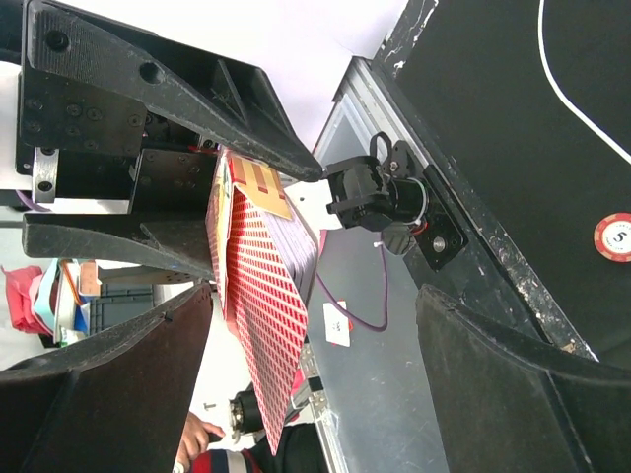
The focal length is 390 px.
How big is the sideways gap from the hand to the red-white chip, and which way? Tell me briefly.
Maybe 24.9 centimetres to the right.
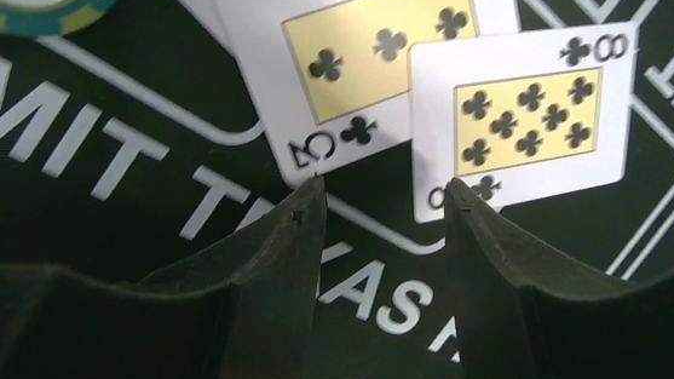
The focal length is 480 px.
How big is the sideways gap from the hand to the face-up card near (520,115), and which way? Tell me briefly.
Maybe 4.8 centimetres to the right.
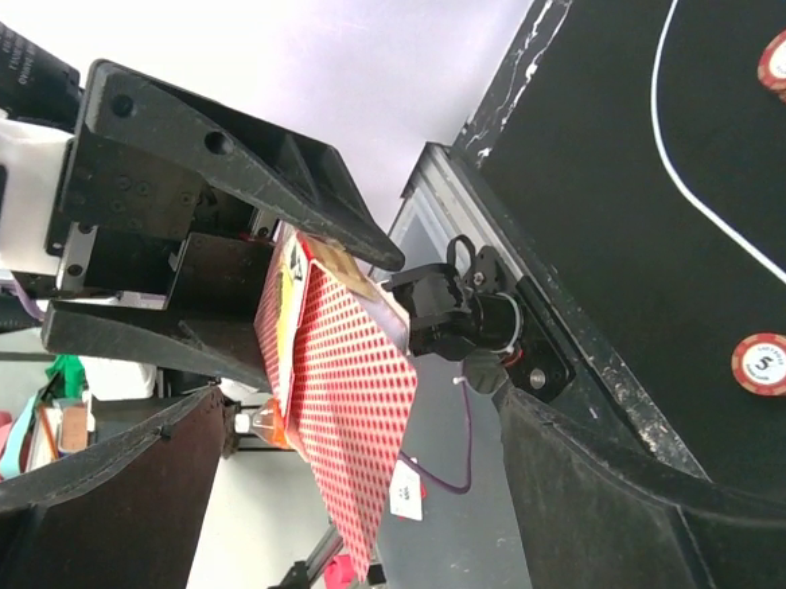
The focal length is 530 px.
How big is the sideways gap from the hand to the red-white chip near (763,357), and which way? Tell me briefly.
Maybe 25.8 centimetres to the right.
